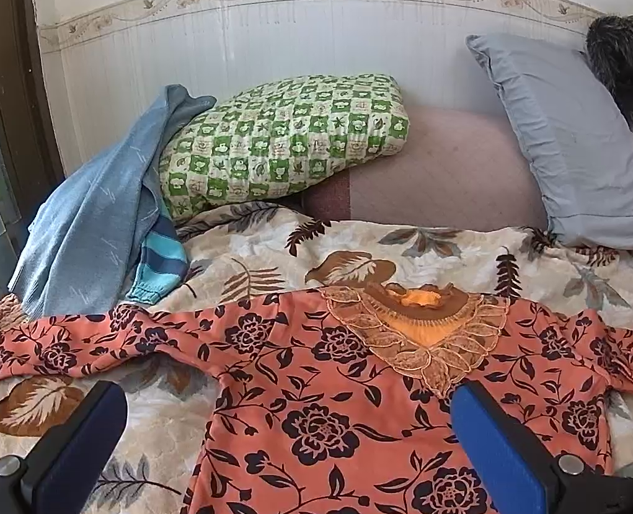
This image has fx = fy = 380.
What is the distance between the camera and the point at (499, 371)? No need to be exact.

Along the camera's viewing axis, the point at (499, 371) is 43 centimeters out.

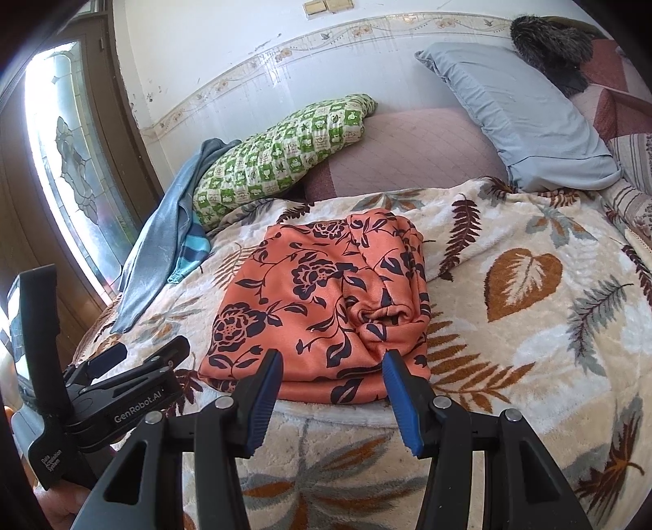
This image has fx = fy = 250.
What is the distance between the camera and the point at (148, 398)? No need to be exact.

Along the camera's viewing axis, the point at (148, 398) is 10 centimeters out.

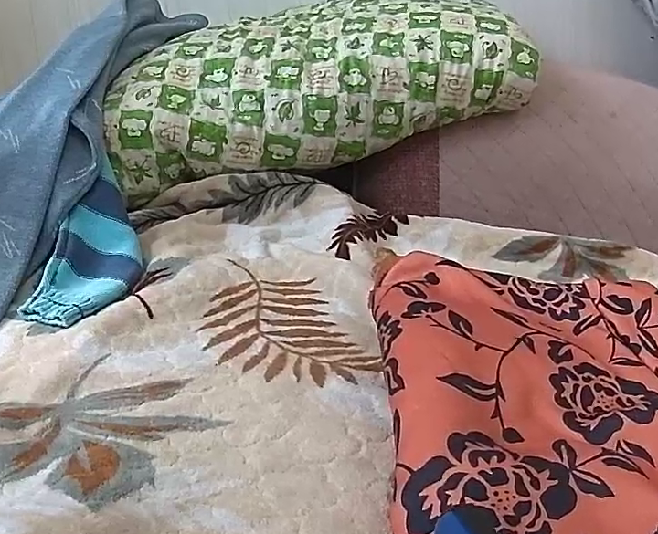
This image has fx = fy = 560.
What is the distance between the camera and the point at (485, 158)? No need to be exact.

Along the camera's viewing axis, the point at (485, 158) is 64 centimeters out.

